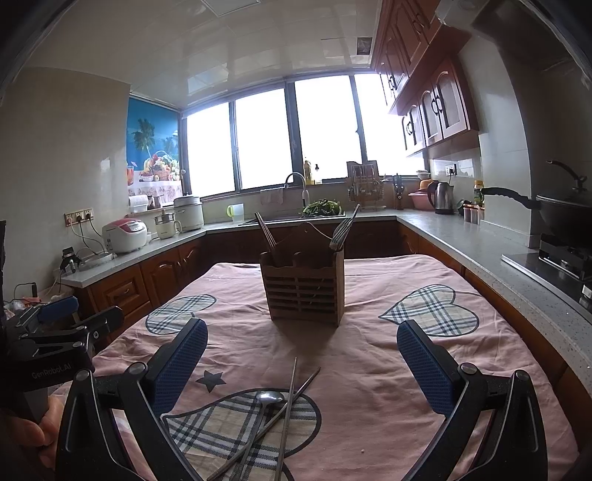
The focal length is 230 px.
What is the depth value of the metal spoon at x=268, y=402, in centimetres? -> 23.4 centimetres
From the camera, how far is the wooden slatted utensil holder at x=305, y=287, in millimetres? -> 406 millimetres
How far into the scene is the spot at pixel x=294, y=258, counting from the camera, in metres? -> 0.399 metres
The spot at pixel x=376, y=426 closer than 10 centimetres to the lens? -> no
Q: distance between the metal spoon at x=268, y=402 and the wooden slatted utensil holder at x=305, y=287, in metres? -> 0.216 metres
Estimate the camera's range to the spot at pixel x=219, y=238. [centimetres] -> 168.9 centimetres
